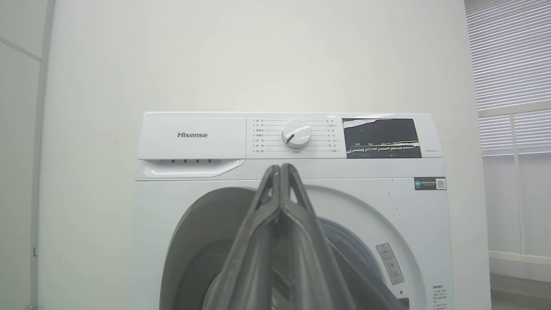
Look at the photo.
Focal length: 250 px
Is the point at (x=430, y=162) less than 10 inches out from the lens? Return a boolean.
False
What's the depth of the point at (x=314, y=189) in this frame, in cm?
Its depth is about 47.2 centimetres.
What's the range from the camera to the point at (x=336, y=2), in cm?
It's 109.9 centimetres away.
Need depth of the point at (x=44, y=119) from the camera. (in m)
Approximately 0.988 metres.
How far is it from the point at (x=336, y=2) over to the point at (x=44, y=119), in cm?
roughly 132.0 centimetres
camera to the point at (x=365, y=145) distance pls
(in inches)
Approximately 19.3 inches.
